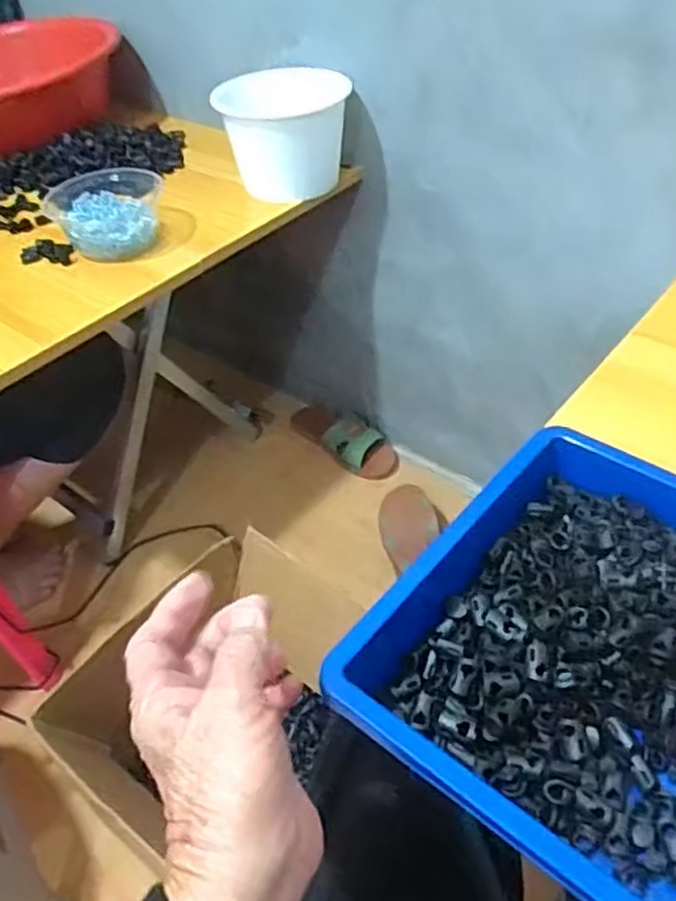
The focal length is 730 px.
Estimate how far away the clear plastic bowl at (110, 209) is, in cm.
87.1
